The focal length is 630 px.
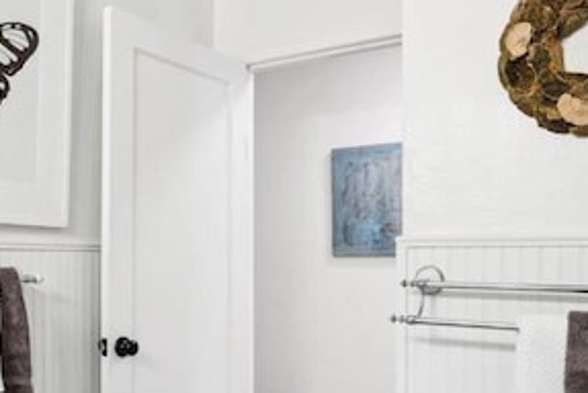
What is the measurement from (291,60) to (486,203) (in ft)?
4.27

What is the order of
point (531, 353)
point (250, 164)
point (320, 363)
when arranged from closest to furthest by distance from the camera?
point (531, 353)
point (250, 164)
point (320, 363)

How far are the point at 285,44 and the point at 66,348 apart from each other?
1.48 m

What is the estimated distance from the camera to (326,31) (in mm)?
2557

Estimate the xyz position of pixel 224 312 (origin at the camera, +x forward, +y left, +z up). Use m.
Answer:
(2.47, 0.29, -0.47)

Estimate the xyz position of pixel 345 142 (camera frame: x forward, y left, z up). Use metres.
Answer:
(3.73, -0.27, 0.30)

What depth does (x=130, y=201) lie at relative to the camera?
79.9 inches

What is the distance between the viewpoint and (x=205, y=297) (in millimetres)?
2363

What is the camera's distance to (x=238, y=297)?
2557 millimetres

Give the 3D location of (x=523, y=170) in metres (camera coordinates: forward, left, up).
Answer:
(1.52, -0.50, 0.05)

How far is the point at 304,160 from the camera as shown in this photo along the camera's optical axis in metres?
3.85

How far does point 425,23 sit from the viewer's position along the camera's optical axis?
64.4 inches

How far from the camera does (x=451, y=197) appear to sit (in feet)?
5.17

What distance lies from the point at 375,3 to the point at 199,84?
0.72 m

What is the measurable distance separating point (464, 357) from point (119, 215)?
111 cm

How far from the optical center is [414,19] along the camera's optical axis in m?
1.64

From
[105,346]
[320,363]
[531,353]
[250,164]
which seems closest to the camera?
[531,353]

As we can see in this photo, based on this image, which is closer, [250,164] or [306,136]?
[250,164]

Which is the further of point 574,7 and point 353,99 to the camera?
point 353,99

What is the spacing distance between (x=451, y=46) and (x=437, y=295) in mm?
594

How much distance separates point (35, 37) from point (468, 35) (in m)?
1.20

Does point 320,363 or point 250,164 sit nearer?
point 250,164

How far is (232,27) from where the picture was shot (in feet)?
9.03
